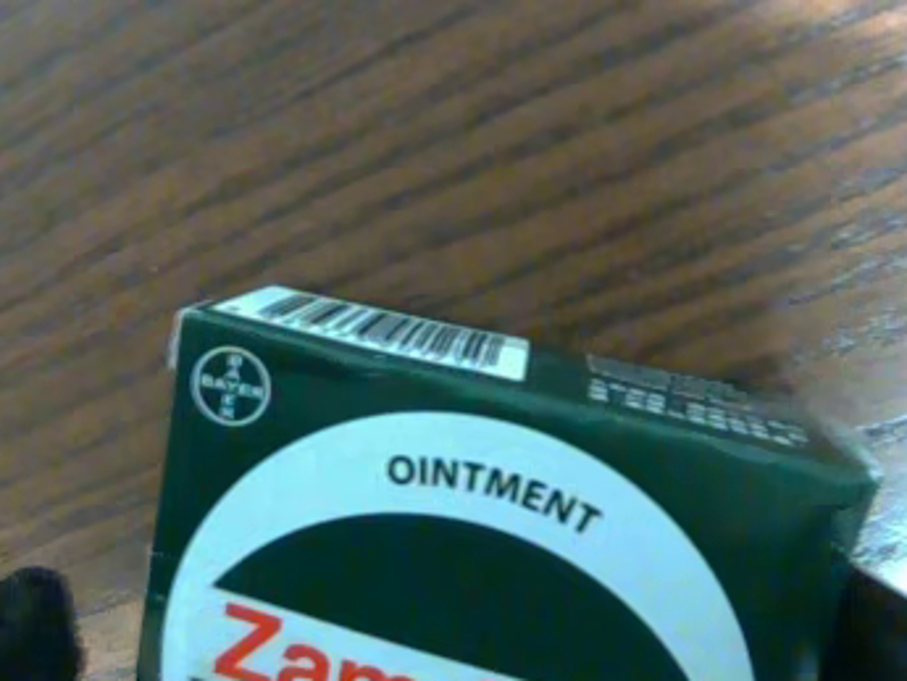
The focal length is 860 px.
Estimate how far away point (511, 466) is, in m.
0.071
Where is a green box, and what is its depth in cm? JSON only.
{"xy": [506, 537], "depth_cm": 7.1}
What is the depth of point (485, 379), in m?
0.072
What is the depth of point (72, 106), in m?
0.106
